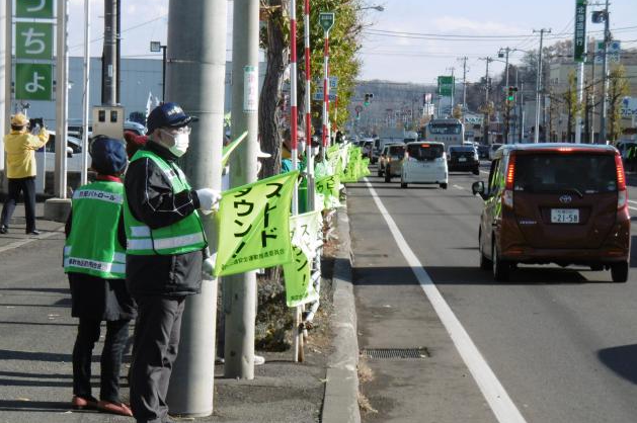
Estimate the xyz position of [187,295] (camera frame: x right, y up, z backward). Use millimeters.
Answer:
(-706, -457, -6204)

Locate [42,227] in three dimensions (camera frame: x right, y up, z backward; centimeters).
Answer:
(-477, -27, -1979)

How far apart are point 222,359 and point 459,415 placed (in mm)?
1859

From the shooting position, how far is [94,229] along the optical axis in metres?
6.99

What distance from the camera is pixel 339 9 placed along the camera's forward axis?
25.5m

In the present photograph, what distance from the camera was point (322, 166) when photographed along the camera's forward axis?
58.5ft

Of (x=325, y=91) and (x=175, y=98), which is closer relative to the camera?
(x=175, y=98)

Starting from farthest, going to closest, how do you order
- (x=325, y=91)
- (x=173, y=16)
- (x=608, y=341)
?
1. (x=325, y=91)
2. (x=608, y=341)
3. (x=173, y=16)

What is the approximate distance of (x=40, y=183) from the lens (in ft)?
81.1

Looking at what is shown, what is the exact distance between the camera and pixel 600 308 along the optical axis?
1263 centimetres

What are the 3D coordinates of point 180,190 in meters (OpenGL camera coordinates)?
(-0.72, 0.11, -5.98)

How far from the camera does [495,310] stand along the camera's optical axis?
1247 centimetres

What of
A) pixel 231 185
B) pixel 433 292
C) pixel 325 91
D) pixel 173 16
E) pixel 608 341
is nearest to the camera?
pixel 173 16

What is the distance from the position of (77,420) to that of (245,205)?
1596mm

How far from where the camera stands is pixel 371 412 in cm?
793

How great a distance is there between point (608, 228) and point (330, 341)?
6.09 m

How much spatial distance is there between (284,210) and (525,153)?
26.8ft

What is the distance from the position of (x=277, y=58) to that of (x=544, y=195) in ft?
12.4

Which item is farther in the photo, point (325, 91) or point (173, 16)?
point (325, 91)

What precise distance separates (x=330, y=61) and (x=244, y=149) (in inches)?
1111

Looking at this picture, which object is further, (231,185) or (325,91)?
(325,91)

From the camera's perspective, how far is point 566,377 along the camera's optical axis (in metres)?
8.94

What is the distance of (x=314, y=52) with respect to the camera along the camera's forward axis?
2725cm
